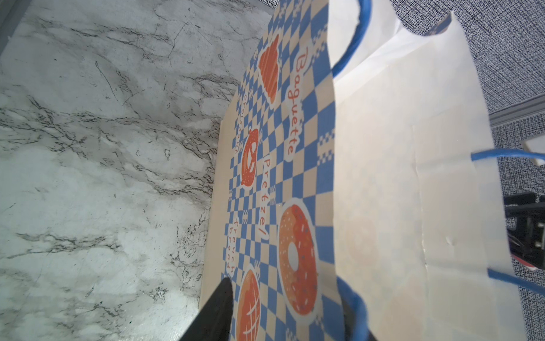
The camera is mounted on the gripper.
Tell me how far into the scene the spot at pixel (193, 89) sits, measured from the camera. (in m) ~0.333 m
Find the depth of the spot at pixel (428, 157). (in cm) ~17.5 cm
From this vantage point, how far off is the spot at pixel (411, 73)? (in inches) ~6.6 in
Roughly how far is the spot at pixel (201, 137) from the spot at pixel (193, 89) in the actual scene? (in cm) ~7.9 cm
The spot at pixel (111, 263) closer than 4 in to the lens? nope
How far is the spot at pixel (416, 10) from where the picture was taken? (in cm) ~44.5 cm
